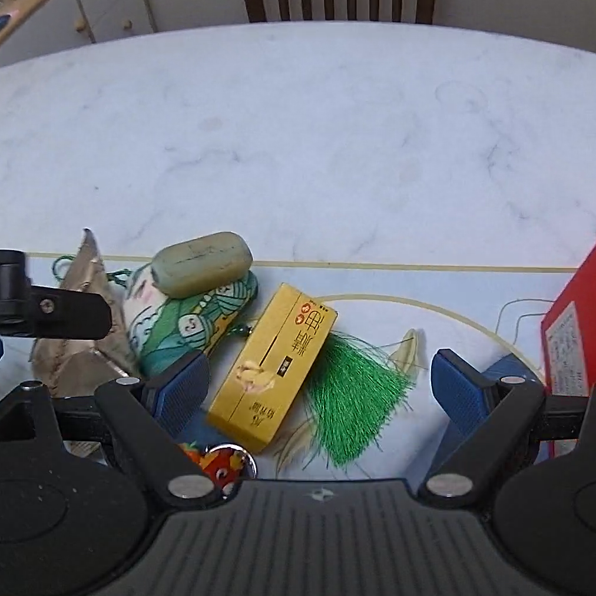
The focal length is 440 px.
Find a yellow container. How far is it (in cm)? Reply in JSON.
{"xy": [251, 404], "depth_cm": 18.0}
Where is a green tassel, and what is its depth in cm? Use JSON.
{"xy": [356, 386], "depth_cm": 21.3}
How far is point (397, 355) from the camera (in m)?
0.224
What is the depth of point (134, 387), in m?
0.091
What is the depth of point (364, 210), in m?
0.278
